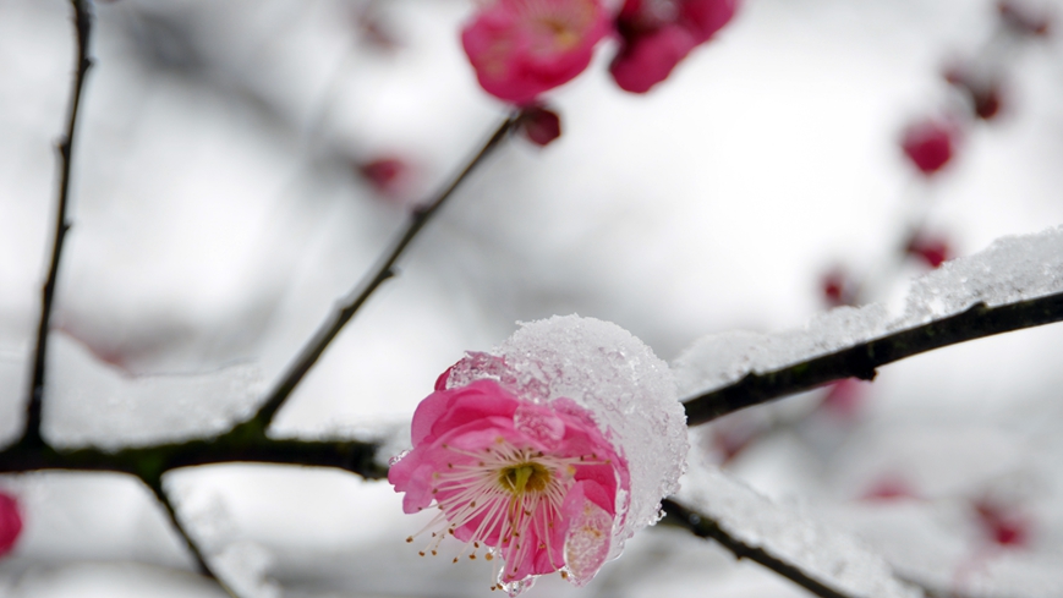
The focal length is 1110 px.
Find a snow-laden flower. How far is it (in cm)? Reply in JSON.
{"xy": [546, 450], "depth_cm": 9.6}
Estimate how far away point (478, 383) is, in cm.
9.2
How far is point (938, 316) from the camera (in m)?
0.102
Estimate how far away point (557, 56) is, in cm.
13.8
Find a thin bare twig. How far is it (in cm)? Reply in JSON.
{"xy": [371, 280], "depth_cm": 12.9}
